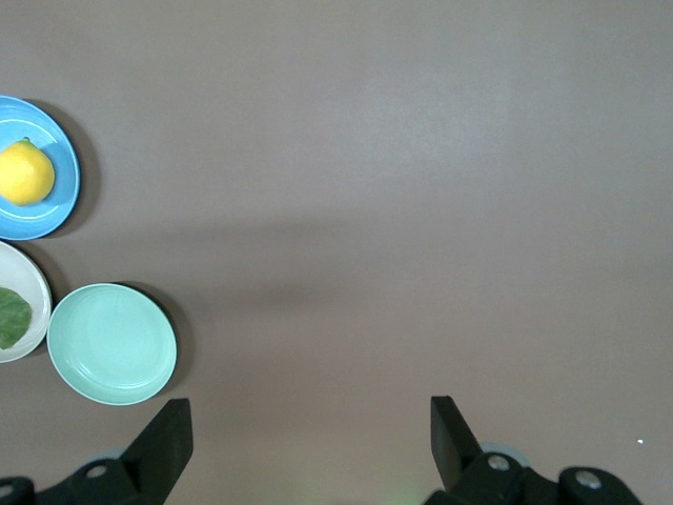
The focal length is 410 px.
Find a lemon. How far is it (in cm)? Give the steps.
Pixel: (26, 168)
Edge pixels: (27, 138), (27, 204)
Apparent size = 204 - 138 = 66 px
Real size ≈ 8.9 cm
Distance from the camera = focal length * real size / apparent size = 410 * 8.9 / 66 = 55.3 cm
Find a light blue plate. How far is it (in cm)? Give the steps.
Pixel: (110, 339)
Edge pixels: (48, 344), (176, 344)
Apparent size = 176 - 48 = 128 px
Real size ≈ 19.9 cm
Distance from the camera = focal length * real size / apparent size = 410 * 19.9 / 128 = 63.7 cm
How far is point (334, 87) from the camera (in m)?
0.55
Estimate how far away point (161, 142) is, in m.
0.57
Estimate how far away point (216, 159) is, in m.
0.57
